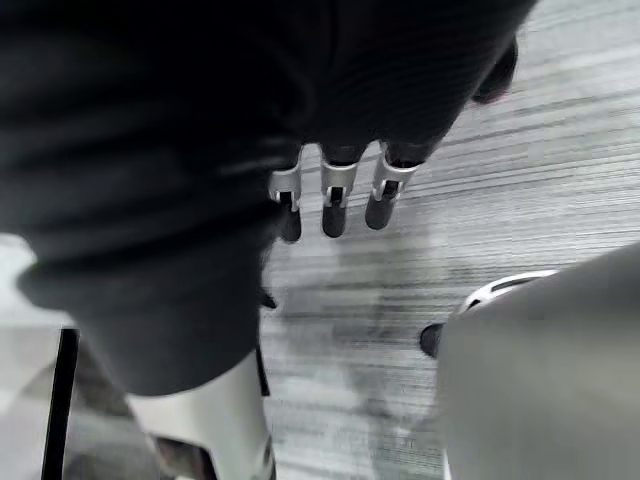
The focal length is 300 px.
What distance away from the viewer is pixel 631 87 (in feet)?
1.56

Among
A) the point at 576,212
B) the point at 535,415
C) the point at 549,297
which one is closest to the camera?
the point at 549,297

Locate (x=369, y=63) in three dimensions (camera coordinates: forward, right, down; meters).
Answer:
(0.044, 0.008, -0.027)

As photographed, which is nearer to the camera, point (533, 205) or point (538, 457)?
point (538, 457)

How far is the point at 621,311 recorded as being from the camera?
0.10 m

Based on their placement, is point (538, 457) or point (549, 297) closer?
point (549, 297)

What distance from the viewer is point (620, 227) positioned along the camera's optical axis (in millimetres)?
453

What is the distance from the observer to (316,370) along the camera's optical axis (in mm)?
587

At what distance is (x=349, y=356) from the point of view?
56.9 cm

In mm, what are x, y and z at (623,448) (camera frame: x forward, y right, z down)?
(102, 108, 68)

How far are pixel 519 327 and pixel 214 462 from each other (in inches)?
3.79

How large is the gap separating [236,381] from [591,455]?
0.453 feet

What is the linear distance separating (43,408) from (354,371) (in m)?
0.79

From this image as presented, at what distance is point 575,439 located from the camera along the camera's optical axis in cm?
11.5

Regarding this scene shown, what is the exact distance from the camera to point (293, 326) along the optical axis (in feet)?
2.03

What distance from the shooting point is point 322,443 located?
0.56m

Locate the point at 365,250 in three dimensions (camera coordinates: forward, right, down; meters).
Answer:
(0.592, 0.105, -0.004)

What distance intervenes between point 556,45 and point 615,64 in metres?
0.10

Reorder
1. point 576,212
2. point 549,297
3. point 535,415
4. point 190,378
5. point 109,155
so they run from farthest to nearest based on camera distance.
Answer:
point 576,212
point 535,415
point 549,297
point 190,378
point 109,155

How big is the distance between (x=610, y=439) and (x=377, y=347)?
461mm

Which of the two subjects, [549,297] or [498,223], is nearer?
[549,297]

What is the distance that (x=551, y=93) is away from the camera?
51.8cm

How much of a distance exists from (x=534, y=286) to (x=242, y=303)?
9.9cm
